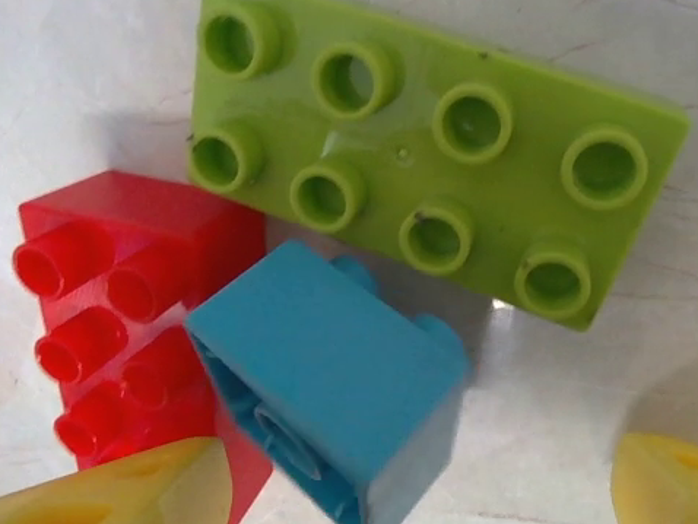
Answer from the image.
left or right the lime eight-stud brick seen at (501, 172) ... right
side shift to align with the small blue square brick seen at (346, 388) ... left 0.009 metres
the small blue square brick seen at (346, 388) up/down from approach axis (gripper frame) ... up 0.025 metres
